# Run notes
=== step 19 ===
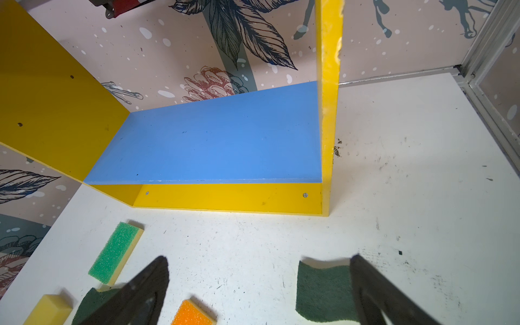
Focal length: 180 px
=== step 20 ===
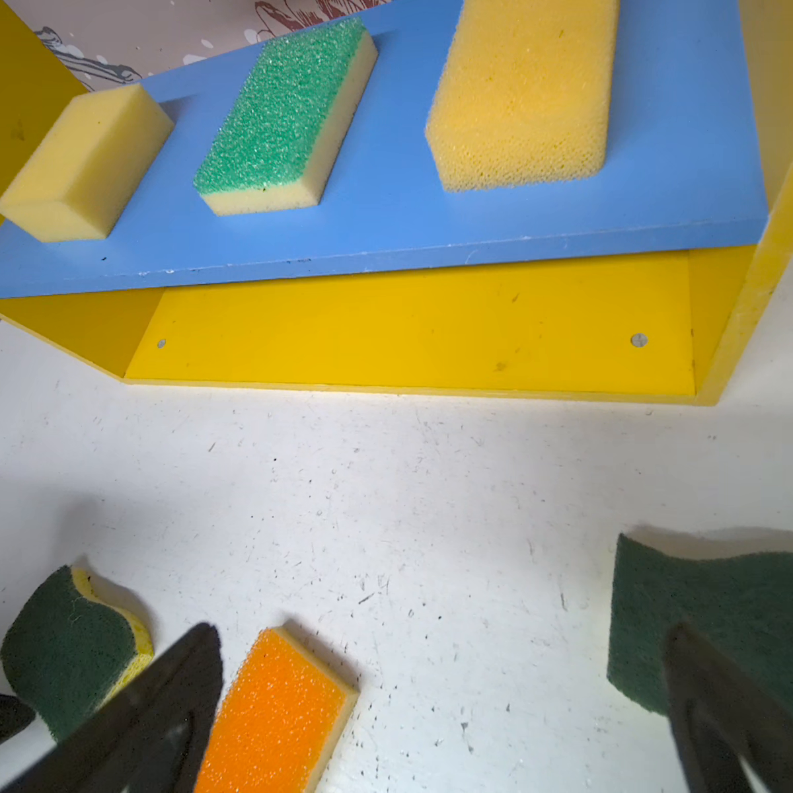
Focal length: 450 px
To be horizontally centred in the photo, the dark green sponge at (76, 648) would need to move right.
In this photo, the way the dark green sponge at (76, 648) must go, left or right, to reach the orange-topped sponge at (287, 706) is right.
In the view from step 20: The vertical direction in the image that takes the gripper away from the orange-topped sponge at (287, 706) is up.
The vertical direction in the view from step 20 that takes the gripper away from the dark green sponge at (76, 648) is up.
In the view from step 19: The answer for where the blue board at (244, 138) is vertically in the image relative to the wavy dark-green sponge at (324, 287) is up.
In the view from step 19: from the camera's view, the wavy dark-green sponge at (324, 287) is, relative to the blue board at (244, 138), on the right.
